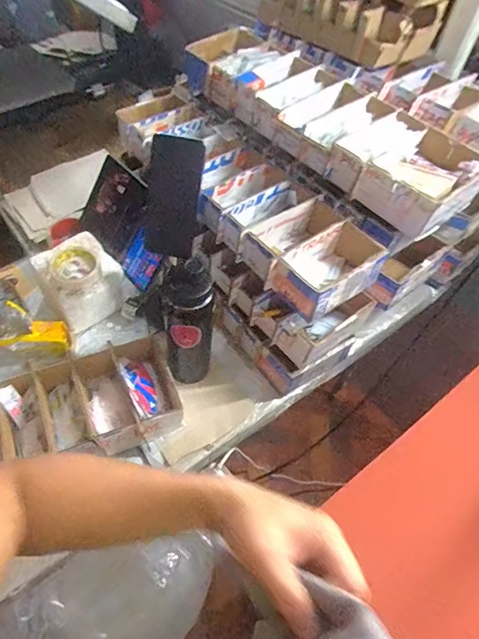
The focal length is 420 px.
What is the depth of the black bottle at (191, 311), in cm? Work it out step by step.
Endpoints: (192, 256), (191, 384)
True size ≈ 20.5 cm
Apparent size = sqrt((192 - 191)^2 + (384 - 256)^2) = 128 px
Distance = focal length * true size / apparent size = 420 * 20.5 / 128 = 67.3 cm
